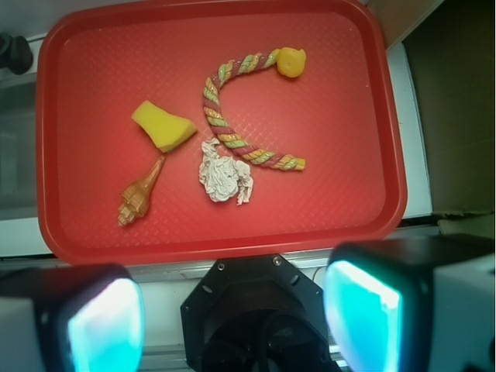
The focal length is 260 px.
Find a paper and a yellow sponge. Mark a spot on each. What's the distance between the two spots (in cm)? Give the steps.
Paper: pixel (225, 176), depth ~ 24.3 cm
Yellow sponge: pixel (167, 129), depth ~ 25.7 cm
Difference in the image plane ~ 7.5 cm
Depth difference = 25.7 - 24.3 = 1.4 cm
Total distance = sqrt(difference in the image plane**2 + depth difference**2) = sqrt(7.5**2 + 1.4**2) = 7.6 cm
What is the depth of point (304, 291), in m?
0.27
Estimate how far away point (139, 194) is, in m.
0.26
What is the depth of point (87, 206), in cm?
27.9
